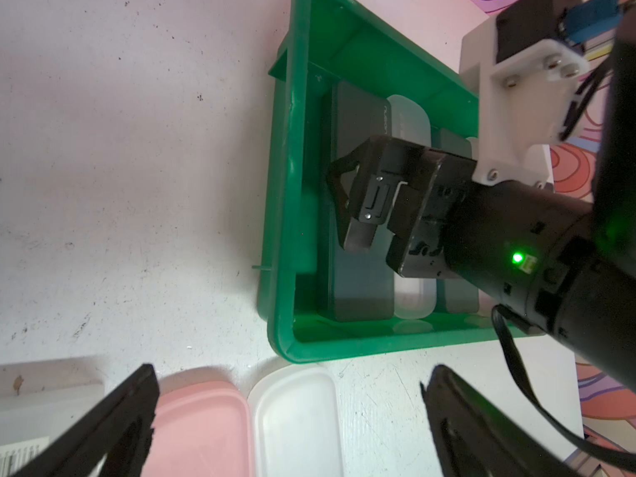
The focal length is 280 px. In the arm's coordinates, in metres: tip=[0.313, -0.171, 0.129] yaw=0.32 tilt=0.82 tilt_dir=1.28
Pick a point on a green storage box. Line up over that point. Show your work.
Green storage box: pixel (338, 43)
Going straight down, the gripper lands at: (203, 327)
Gap right in the picture: about 0.094 m
Gap up in the picture: about 0.218 m
Picture right, in the arm's axes = (cos(yaw), sin(yaw)) = (cos(0.32), sin(0.32)) = (0.949, 0.315)
Picture up, in the arm's axes = (-sin(yaw), cos(yaw)) = (-0.315, 0.949)
Move = gap right * picture right + gap up * picture up = 0.094 * (0.949, 0.315) + 0.218 * (-0.315, 0.949) = (0.021, 0.236) m
Goal = tip + move = (0.313, -0.171) + (0.021, 0.236) = (0.334, 0.065) m
Distance to move = sqrt(0.021^2 + 0.236^2) = 0.237 m
Lined up already (within 0.02 m)? 0.237 >= 0.02, so no
